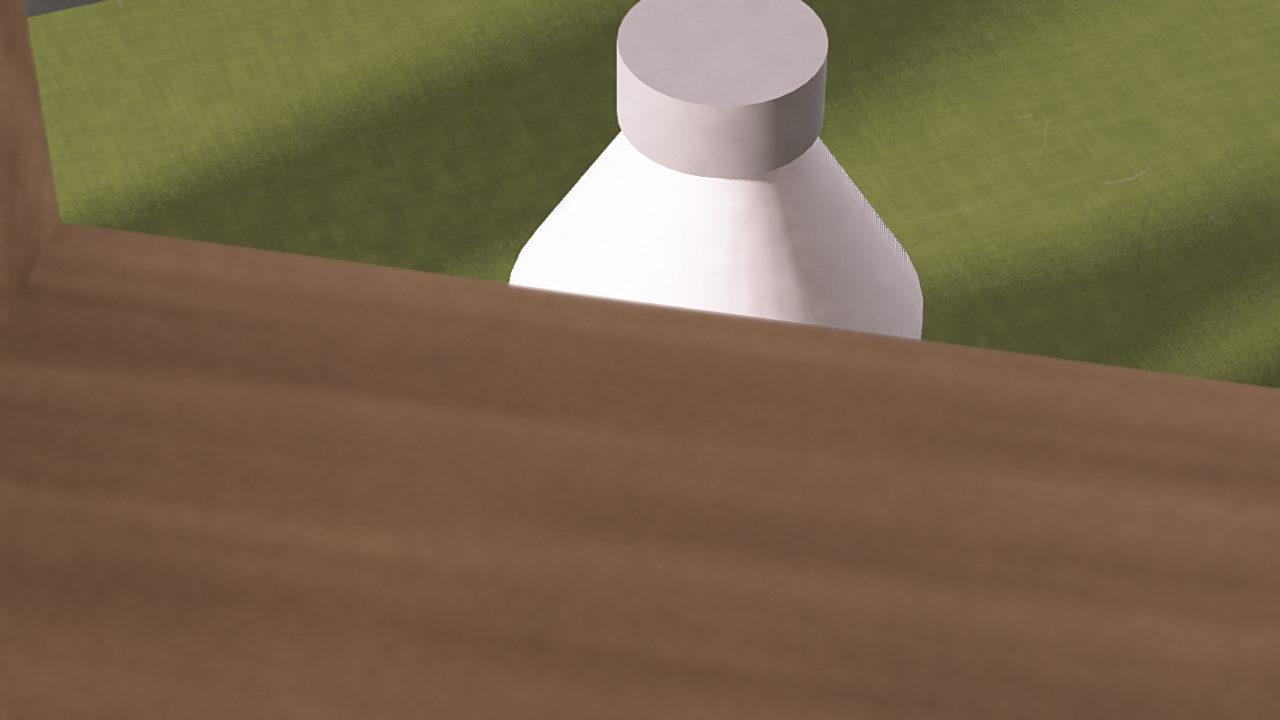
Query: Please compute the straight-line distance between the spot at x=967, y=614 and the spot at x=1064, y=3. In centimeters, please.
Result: The real-world distance between the spot at x=967, y=614 and the spot at x=1064, y=3 is approximately 48.5 cm.
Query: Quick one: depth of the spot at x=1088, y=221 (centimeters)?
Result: In this image, the depth of the spot at x=1088, y=221 is roughly 65.4 cm.
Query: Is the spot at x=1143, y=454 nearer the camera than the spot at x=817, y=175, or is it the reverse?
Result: Looking at the spot at x=1143, y=454 and the spot at x=817, y=175, what sits nearer the lens is the spot at x=1143, y=454.
